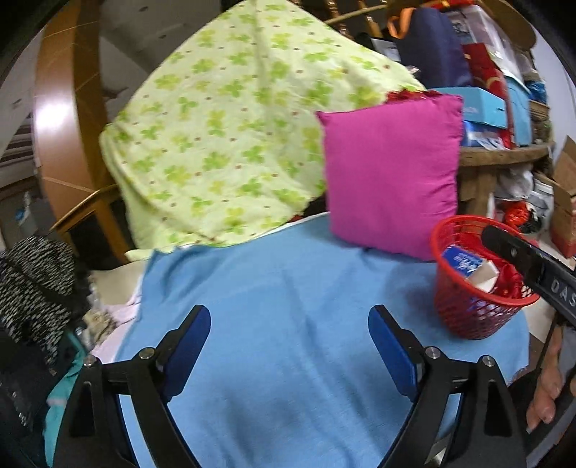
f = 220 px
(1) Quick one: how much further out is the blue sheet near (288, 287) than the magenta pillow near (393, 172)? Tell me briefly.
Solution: I'd say 12.0 centimeters.
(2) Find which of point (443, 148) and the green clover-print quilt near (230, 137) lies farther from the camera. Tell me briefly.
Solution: The green clover-print quilt near (230, 137) is further.
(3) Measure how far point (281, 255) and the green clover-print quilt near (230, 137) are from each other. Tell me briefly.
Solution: Somewhere around 66.1 centimeters.
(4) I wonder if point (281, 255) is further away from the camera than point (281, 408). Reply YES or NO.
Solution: YES
